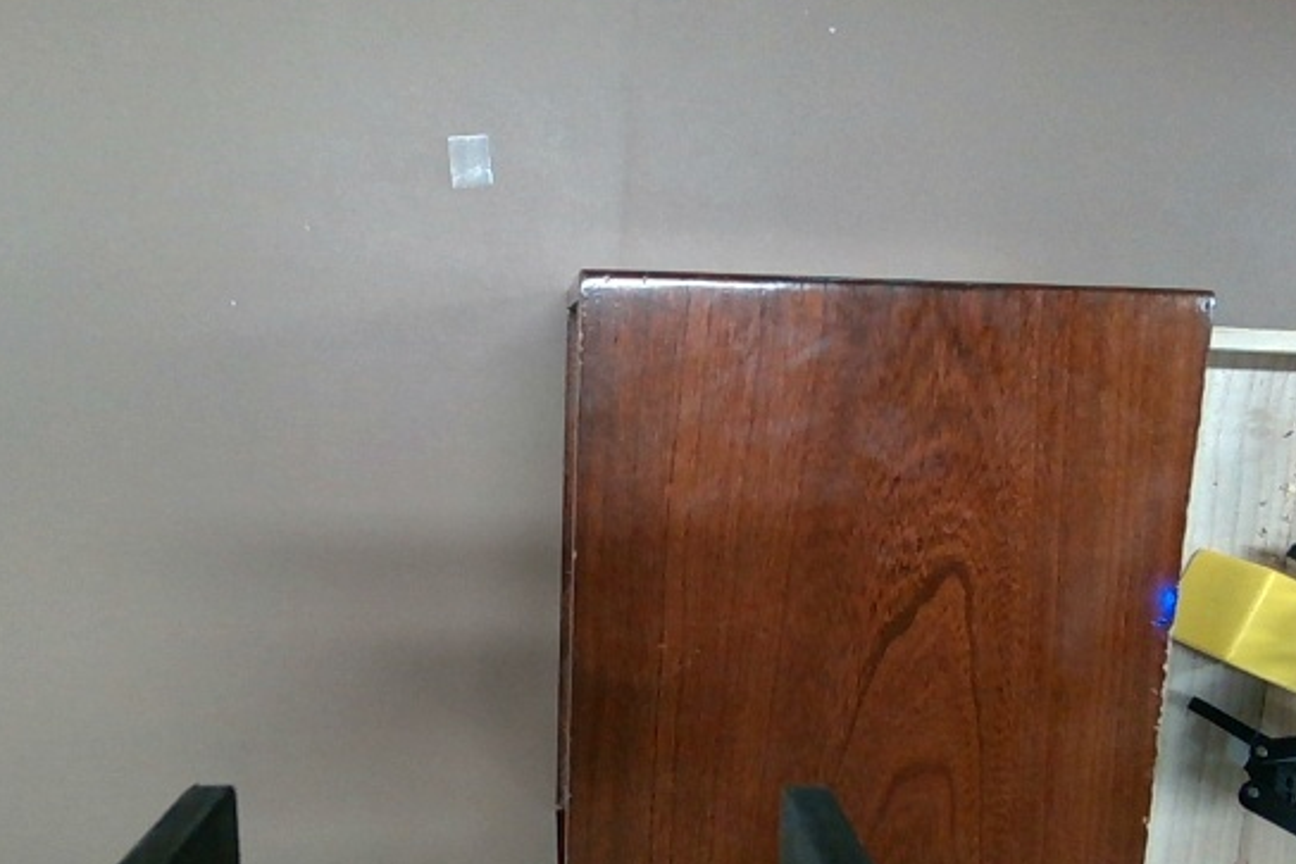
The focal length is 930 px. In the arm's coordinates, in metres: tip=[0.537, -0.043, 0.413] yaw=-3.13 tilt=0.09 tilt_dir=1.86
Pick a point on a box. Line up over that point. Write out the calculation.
Box: at (873, 650)
Where the gripper would land: (536, 453)
Error right in the image ~ 0.141 m
Error up in the image ~ -0.055 m
Image right, in the arm's axes = (cos(yaw), sin(yaw)) = (cos(-3.13), sin(-3.13)) = (-1.000, -0.012)
Image up, in the arm's axes = (-sin(yaw), cos(yaw)) = (0.012, -1.000)
Move = error right * image right + error up * image up = 0.141 * (-1.000, -0.012) + (-0.055) * (0.012, -1.000) = (-0.142, 0.053) m
Goal = tip + move = (0.537, -0.043) + (-0.142, 0.053) = (0.395, 0.010) m
Length of the move = sqrt((-0.142)**2 + 0.053**2) = 0.152 m
Lined up before moving (within 0.02 m)? 0.152 >= 0.02, so no
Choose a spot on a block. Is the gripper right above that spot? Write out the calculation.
Block: at (1249, 615)
Where the gripper would land: (536, 453)
Error right in the image ~ 0.341 m
Error up in the image ~ -0.063 m
Image right, in the arm's axes = (cos(yaw), sin(yaw)) = (cos(-3.13), sin(-3.13)) = (-1.000, -0.012)
Image up, in the arm's axes = (-sin(yaw), cos(yaw)) = (0.012, -1.000)
Move = error right * image right + error up * image up = 0.341 * (-1.000, -0.012) + (-0.063) * (0.012, -1.000) = (-0.342, 0.059) m
Goal = tip + move = (0.537, -0.043) + (-0.342, 0.059) = (0.195, 0.016) m
Length of the move = sqrt((-0.342)**2 + 0.059**2) = 0.347 m
Lined up (within 0.02 m)? 0.347 >= 0.02, so no
